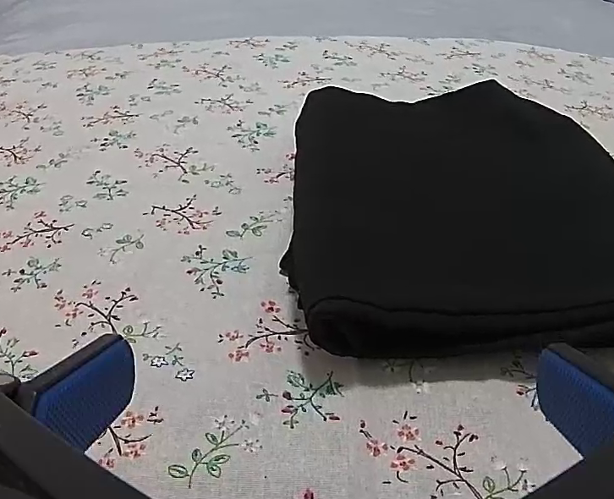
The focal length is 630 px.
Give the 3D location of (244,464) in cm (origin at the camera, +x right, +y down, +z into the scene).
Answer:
(-2.7, 9.0, 25.3)

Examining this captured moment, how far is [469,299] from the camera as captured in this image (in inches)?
11.34

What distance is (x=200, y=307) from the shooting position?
33.8cm

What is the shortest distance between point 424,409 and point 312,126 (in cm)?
23.6

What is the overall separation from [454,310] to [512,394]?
0.05 metres

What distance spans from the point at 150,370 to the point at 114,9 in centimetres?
80.6

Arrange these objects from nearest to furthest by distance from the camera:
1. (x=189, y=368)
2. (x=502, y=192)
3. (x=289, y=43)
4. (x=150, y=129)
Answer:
(x=189, y=368) → (x=502, y=192) → (x=150, y=129) → (x=289, y=43)

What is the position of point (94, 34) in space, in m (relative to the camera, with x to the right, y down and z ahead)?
(-0.306, -0.299, 0.819)

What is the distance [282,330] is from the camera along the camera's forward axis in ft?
1.05

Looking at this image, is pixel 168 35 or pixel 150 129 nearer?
pixel 150 129

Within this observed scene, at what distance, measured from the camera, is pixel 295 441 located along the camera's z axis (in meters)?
0.26

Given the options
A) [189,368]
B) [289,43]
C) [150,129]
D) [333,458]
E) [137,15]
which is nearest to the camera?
[333,458]

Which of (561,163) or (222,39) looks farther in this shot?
(222,39)

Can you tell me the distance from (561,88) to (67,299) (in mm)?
520

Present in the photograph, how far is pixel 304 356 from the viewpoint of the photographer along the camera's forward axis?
0.30 meters

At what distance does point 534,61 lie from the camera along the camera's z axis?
0.69 meters

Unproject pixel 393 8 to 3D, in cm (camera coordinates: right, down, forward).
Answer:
(13.1, -36.6, 90.2)

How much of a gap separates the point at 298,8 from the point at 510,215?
660 mm

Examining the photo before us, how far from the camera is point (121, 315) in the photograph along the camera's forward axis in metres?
0.33

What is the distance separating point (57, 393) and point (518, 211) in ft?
1.01

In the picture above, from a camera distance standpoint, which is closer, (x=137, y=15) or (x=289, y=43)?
(x=289, y=43)

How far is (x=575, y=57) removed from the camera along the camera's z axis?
0.70 m

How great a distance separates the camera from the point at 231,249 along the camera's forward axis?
1.270ft
